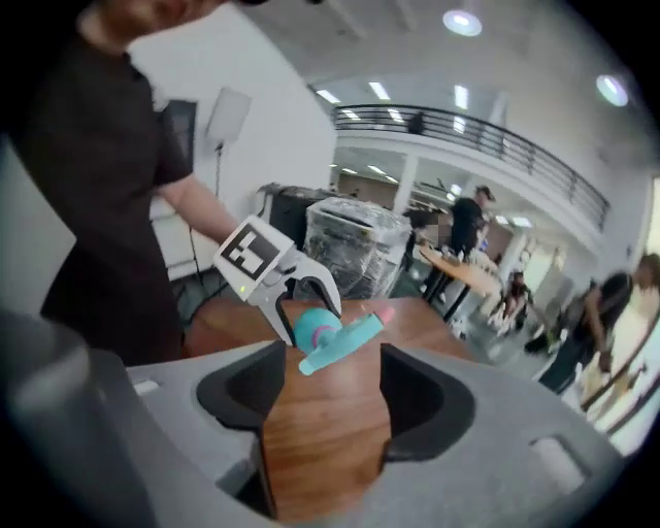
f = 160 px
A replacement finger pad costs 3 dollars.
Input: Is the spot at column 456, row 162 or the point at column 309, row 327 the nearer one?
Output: The point at column 309, row 327.
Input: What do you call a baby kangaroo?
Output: A joey
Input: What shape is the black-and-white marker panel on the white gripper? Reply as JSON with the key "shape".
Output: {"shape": "square"}
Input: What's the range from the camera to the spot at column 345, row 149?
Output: 376.0 centimetres.
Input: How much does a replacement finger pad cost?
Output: 3 dollars
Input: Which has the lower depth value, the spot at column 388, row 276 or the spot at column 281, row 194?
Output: The spot at column 388, row 276.
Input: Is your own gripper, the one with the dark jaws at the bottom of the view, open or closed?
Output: It's open.
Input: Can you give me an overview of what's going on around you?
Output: I'm in a large, bright indoor space with a railed balcony, and several people are in the background. Close by, a person in a dark short-sleeved top stands at a wooden table, next to a white gripper with a black-and-white marker on it. That gripper is at a light blue and pink object in front of my own jaws.
